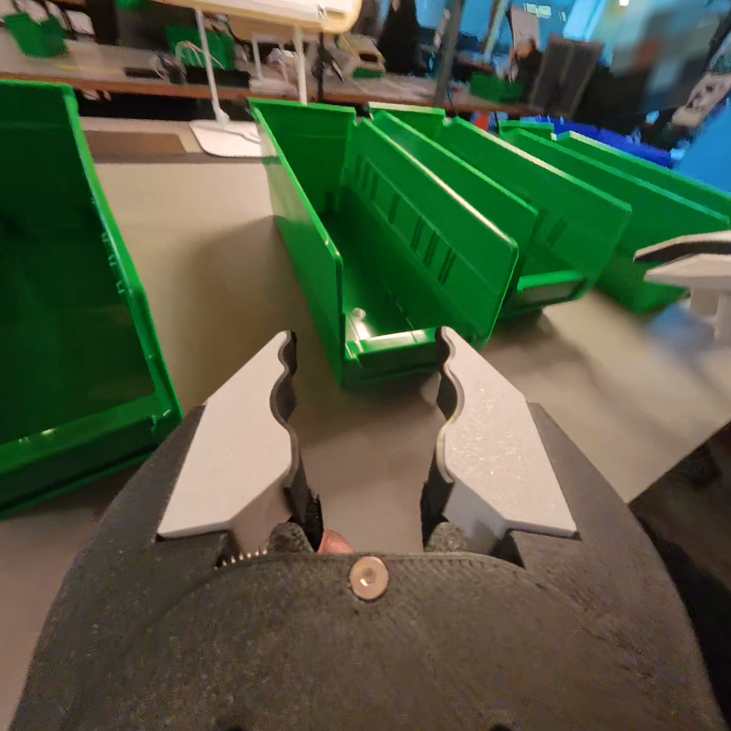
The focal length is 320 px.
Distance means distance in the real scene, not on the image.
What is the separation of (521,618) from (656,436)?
0.262 m

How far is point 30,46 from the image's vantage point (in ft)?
3.943

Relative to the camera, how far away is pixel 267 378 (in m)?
0.101

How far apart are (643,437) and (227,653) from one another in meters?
0.285

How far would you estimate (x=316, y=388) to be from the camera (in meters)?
0.215

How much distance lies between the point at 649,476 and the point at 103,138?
0.714 meters

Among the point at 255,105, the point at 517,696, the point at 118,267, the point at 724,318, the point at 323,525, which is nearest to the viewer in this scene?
the point at 517,696

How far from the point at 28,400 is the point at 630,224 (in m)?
0.502

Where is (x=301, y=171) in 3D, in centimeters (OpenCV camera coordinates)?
(-6.9, -20.9, 33.7)

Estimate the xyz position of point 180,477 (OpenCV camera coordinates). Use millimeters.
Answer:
(-41, 25, 71)

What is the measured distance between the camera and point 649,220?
0.299 meters

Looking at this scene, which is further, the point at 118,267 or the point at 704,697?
the point at 118,267

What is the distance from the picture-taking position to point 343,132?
327mm

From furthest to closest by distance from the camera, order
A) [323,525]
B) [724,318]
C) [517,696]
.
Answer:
[724,318] → [323,525] → [517,696]

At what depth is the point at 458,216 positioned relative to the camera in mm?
199

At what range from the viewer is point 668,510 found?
1.095m

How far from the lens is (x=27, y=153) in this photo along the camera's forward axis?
248 millimetres

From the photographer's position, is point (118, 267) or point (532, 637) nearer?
point (532, 637)

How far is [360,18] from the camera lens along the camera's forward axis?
9.674 ft

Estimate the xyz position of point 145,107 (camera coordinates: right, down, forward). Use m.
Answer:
(-0.927, -1.089, 1.330)

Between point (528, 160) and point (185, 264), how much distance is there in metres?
0.335

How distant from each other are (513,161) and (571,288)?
14.9 cm

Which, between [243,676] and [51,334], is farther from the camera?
[51,334]
